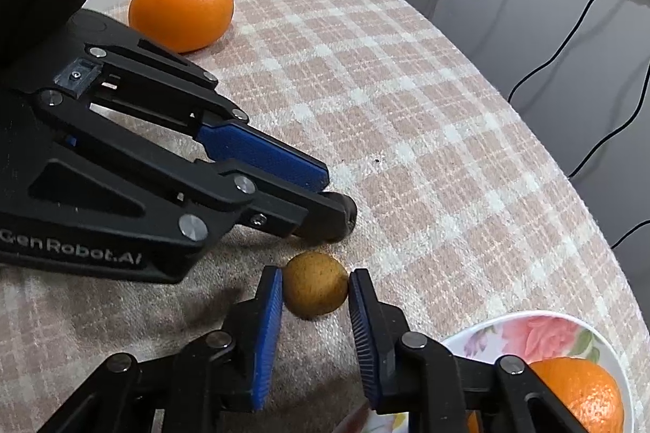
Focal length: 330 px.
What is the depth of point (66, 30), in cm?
8.1
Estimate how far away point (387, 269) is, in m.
0.145
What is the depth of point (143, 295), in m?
0.127
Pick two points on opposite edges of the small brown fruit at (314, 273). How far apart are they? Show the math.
Actual size ≈ 2.7 cm
Endpoints: (314, 250), (316, 318)
Size in the image = sqrt((316 - 314)^2 + (318 - 250)^2) = 68 px
